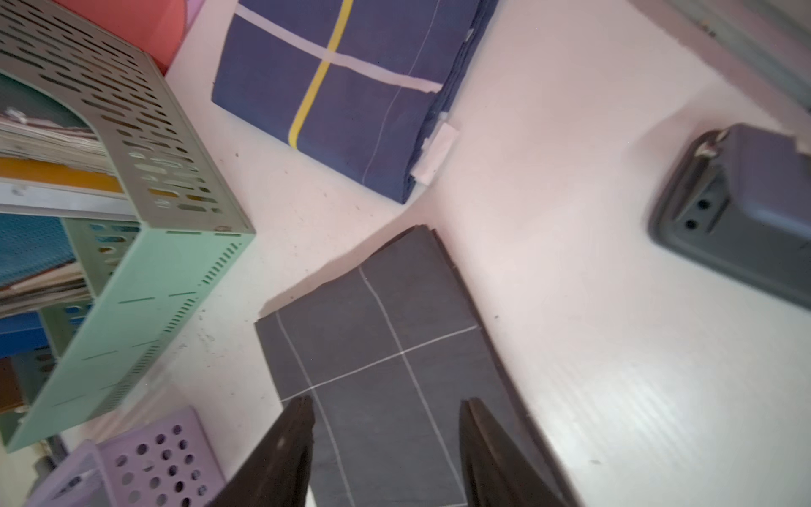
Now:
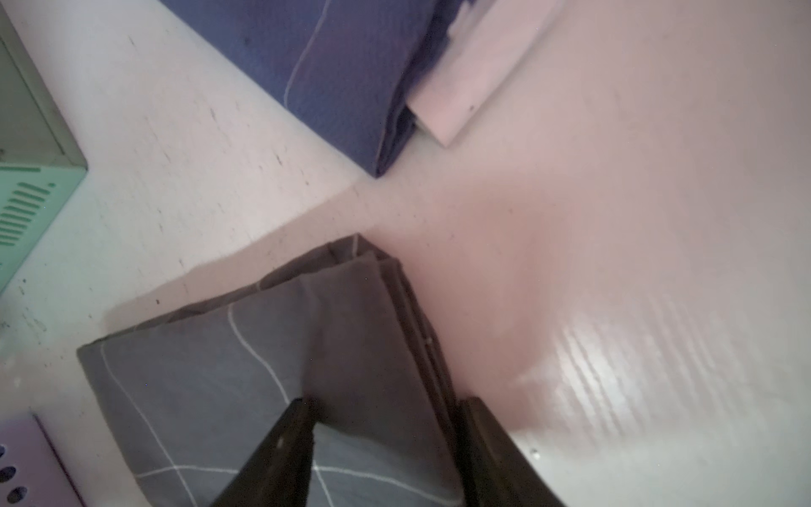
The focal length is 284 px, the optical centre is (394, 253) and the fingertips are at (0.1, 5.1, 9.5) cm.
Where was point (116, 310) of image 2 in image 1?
[265, 308]
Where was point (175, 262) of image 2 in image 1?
[303, 271]
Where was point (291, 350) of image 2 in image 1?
[391, 282]
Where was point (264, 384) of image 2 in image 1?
[373, 308]
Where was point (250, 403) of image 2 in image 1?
[365, 322]
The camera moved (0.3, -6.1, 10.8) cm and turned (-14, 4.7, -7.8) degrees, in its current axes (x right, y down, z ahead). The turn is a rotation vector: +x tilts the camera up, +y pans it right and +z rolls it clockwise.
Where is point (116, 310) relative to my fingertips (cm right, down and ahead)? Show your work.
Match in image 1: (265, 308)
Lens distortion: small
Without the rotation = (265, 308) rotated by (14, -4.7, 7.8) degrees = (235, 219)
Shift in x = 235 − 116 = 119 px
Pixels from centre = 235 − 394 = -159 px
Depth = (focal length × move right − pixels from centre × move ahead) ÷ shift = (284 × 0.3 − (-159) × 10.8) ÷ 119 = (85.2 − (-1717.2)) ÷ 119 = 1802.4 ÷ 119 = 15.1 cm
Right of the camera ≈ -14.8 cm
Down from the camera ≈ 2.9 cm
From the fingertips = (right, down, depth) − fingertips = (-14.8, 2.9, 15.1) − (0.1, 5.1, 9.5) = (-14.9, -2.2, 5.6) cm
Between the fingers? no
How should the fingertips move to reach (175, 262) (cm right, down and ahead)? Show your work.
Match in image 1: (303, 271)
Lens distortion: small
Without the rotation = (303, 271) rotated by (14, -4.7, 7.8) degrees = (278, 186)
Shift in x = 278 − 175 = 103 px
Pixels from centre = 278 − 394 = -116 px
Depth = (focal length × move right − pixels from centre × move ahead) ÷ shift = (284 × 0.3 − (-116) × 10.8) ÷ 103 = (85.2 − (-1252.8)) ÷ 103 = 1338 ÷ 103 = 13.0 cm
Right of the camera = (x − centre x) × depth ÷ focal length = (175 − 394) × 13.0 ÷ 284 = -10.0 cm
Down from the camera = (y − centre y) × depth ÷ focal length = (262 − 253) × 13.0 ÷ 284 = 0.4 cm
From the fingertips = (right, down, depth) − fingertips = (-10.0, 0.4, 13.0) − (0.1, 5.1, 9.5) = (-10.1, -4.7, 3.5) cm
Between the fingers? no
